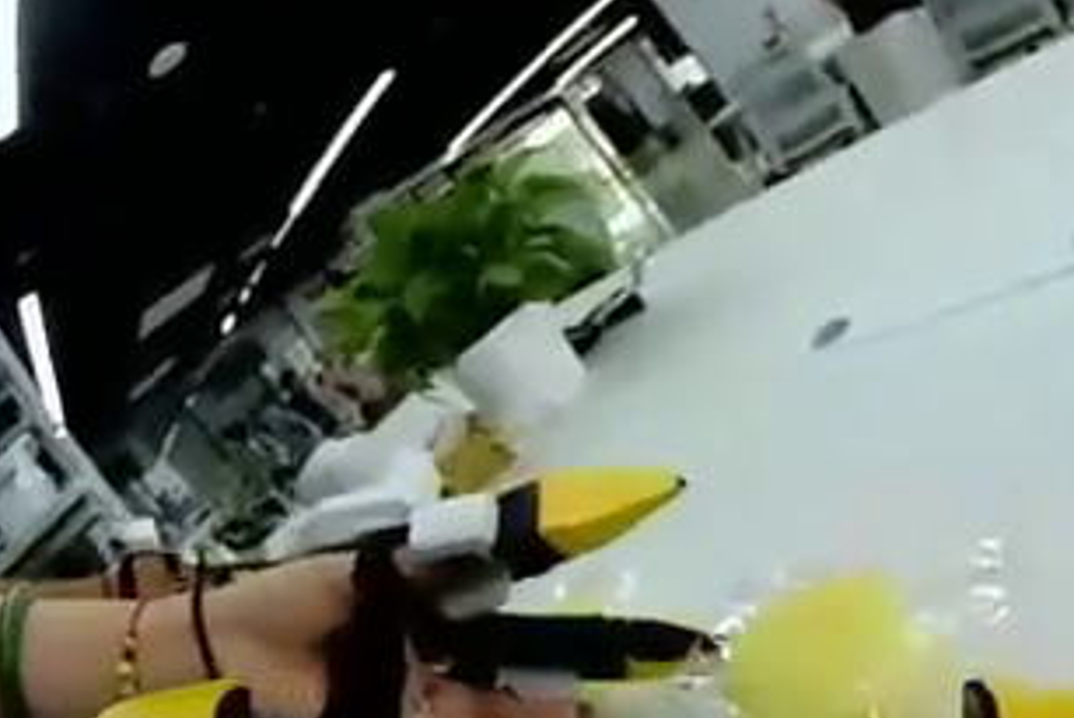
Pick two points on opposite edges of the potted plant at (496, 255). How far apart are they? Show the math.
True size ~ 27.1 cm
Endpoints: (439, 371), (539, 170)
Apparent size = sqrt((539 - 439)**2 + (371 - 170)**2) = 225 px
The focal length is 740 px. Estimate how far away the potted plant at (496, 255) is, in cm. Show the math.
Depth = focal length * true size / apparent size = 740 * 27.1 / 225 = 89.1 cm
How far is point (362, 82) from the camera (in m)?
4.778
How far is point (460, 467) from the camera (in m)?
0.834
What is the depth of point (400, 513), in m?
0.306
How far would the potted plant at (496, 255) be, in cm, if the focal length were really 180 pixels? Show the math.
Depth = focal length * true size / apparent size = 180 * 27.1 / 225 = 21.7 cm
